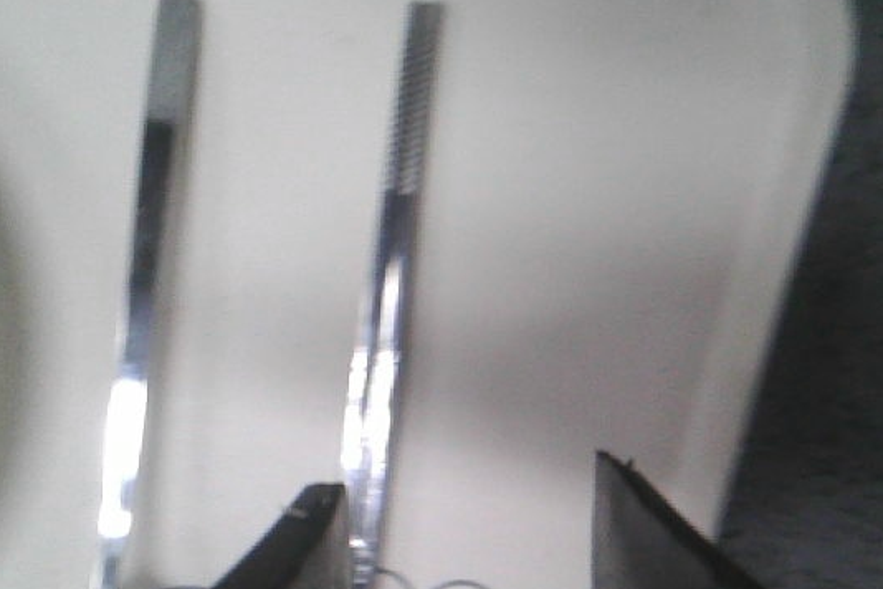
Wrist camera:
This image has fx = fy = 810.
The distance separating the white plate near (640, 91) from the fingertips is 11 centimetres.
